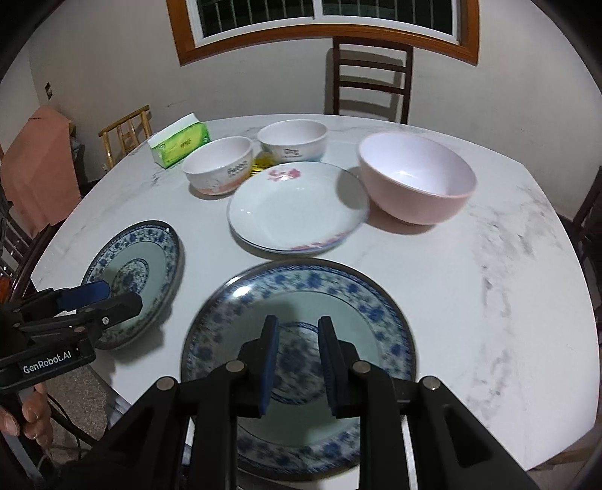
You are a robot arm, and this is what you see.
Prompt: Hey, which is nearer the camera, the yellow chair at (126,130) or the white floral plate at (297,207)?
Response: the white floral plate

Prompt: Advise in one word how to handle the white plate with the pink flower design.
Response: Gently

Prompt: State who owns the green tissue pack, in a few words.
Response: Can't tell from the photo

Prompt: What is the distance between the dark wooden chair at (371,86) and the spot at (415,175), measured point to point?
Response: 789 mm

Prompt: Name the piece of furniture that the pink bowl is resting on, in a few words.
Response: A white marbled table

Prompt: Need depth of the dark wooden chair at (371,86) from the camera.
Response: 748 mm

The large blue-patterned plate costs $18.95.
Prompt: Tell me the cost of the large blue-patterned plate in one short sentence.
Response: The large blue-patterned plate costs $18.95.

